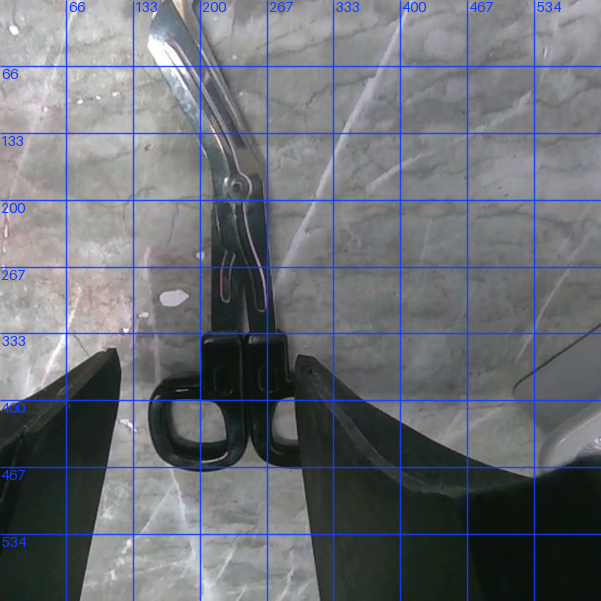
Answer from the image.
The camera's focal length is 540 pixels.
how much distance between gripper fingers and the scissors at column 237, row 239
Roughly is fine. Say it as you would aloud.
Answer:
Four centimetres
